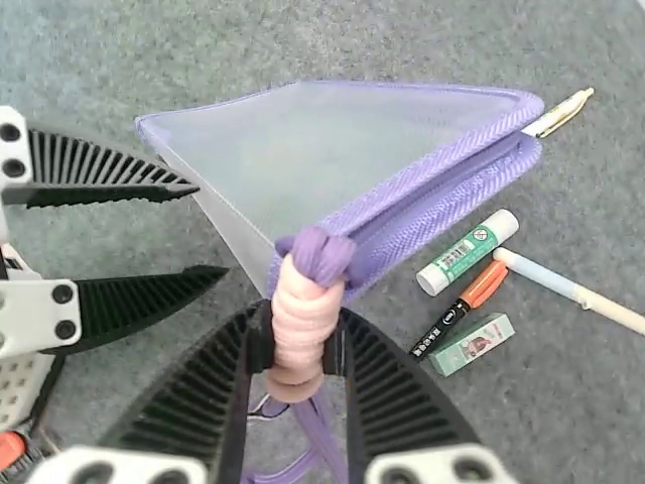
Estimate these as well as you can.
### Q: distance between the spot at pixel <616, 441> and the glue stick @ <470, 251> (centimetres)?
17.3 cm

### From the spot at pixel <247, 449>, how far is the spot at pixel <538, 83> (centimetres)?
34.9 cm

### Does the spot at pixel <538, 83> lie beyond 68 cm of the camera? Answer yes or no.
No

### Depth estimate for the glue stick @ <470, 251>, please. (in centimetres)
32.2 cm

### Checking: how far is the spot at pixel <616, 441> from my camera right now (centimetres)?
32.7 cm

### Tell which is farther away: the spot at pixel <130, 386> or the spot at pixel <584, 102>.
The spot at pixel <584, 102>

